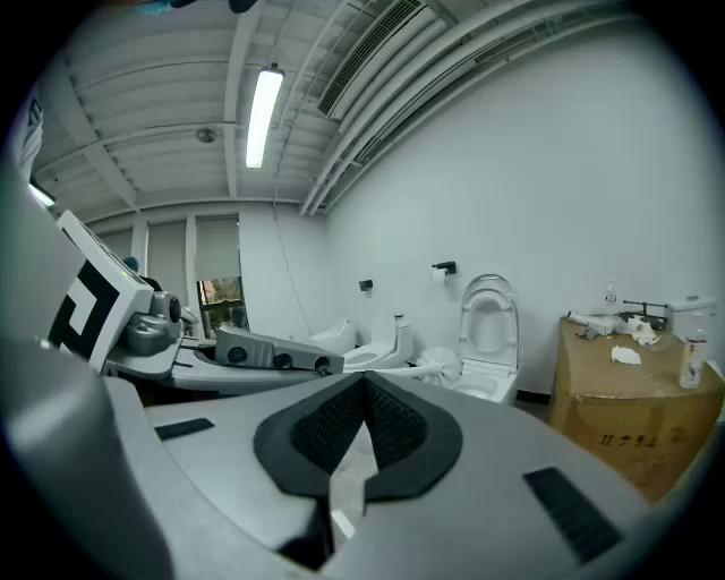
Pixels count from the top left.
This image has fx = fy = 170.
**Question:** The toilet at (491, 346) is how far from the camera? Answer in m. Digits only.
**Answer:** 0.87

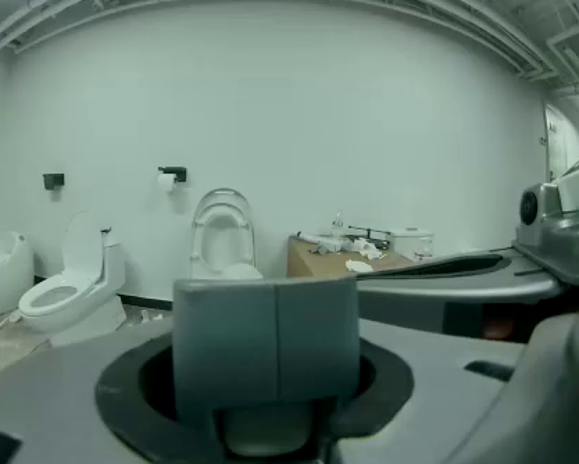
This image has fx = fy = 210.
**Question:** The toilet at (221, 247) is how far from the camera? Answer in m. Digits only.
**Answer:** 1.17

